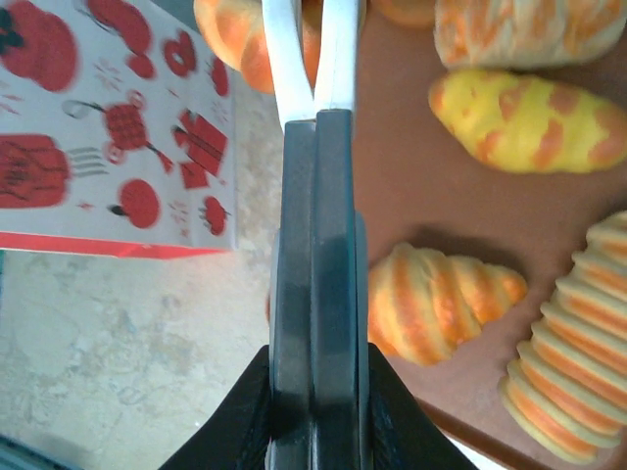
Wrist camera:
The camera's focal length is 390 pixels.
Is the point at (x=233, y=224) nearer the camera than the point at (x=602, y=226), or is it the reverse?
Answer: The point at (x=602, y=226)
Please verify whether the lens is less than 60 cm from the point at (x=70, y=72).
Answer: Yes
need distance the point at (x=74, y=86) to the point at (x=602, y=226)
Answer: ~34.7 cm
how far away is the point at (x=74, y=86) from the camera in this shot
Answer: ~26.1 cm
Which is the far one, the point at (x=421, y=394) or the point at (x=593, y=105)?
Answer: The point at (x=421, y=394)
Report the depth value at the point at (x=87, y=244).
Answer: ~32.3 cm
